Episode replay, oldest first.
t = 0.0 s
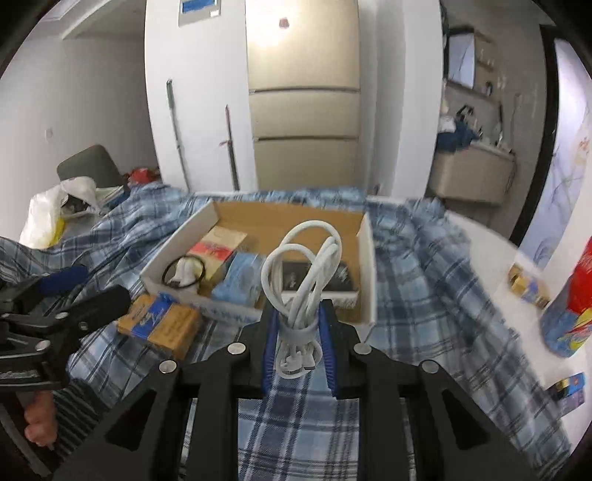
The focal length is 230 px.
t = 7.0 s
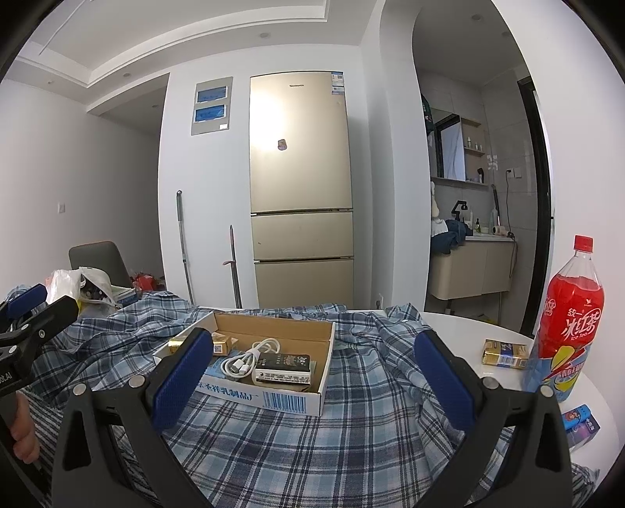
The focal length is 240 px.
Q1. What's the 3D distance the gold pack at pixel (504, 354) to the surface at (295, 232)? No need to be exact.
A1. 106 cm

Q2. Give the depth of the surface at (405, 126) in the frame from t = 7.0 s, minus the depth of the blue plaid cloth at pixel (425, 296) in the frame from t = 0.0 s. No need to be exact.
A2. 94 cm

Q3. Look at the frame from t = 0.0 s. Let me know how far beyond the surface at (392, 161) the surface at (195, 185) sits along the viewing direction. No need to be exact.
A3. 48 cm

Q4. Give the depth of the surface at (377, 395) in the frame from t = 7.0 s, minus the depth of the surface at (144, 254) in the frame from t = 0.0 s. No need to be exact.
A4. -4 cm

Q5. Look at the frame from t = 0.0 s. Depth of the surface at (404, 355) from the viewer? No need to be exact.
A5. 18 cm

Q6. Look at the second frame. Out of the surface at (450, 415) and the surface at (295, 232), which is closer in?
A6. the surface at (450, 415)

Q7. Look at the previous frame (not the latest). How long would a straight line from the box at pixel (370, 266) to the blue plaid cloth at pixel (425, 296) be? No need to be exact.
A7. 8 cm

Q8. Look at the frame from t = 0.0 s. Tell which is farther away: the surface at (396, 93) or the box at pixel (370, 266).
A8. the surface at (396, 93)

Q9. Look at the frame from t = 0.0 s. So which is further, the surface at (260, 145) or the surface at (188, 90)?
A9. the surface at (188, 90)

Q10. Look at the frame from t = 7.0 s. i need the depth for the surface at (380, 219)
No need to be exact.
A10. 152 cm

